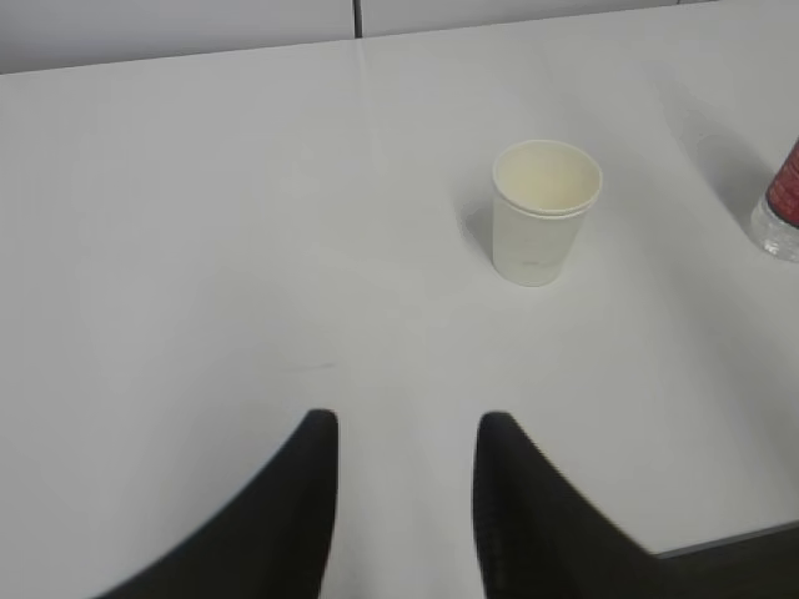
Relative to the gripper, how far over to the left or right is the cup?
A. 10.1 cm left
B. 10.1 cm right
Answer: B. 10.1 cm right
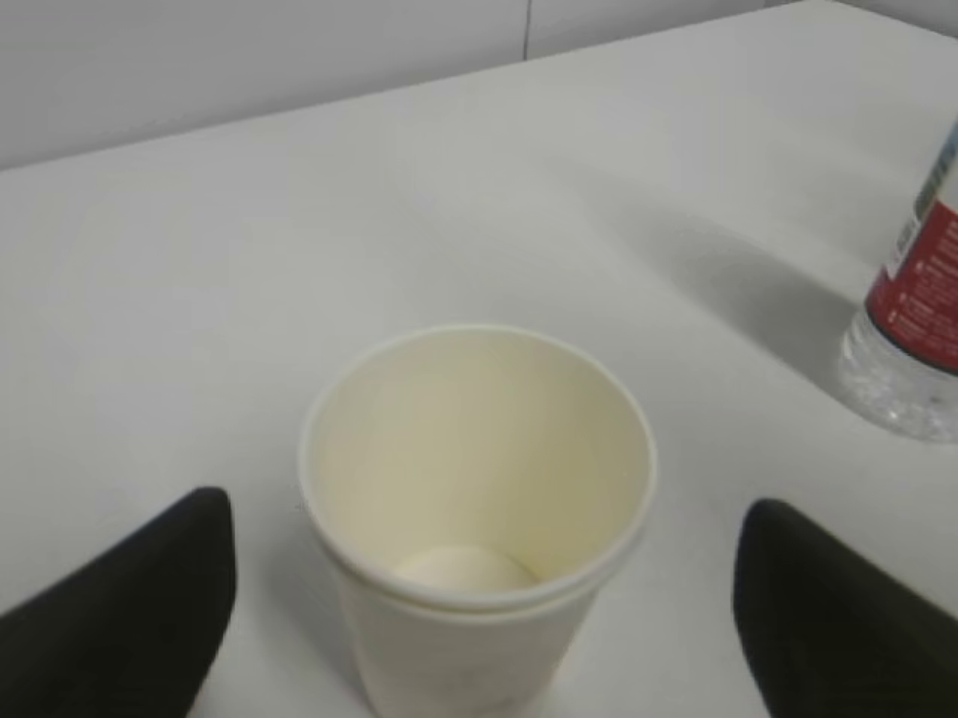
Relative to the gripper, how far over to the left or right is the cup?
Answer: 0.7 cm left
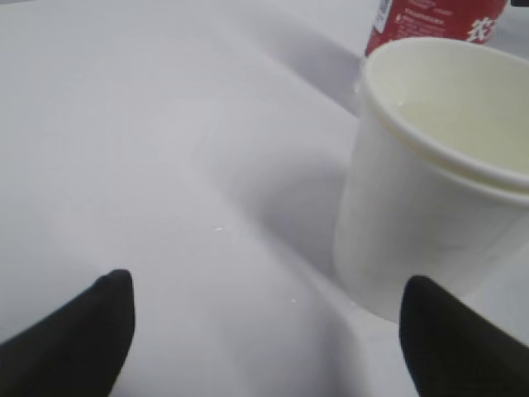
Relative to the gripper, how far over to the left or right is the cup?
A. 4.5 cm left
B. 4.5 cm right
Answer: B. 4.5 cm right
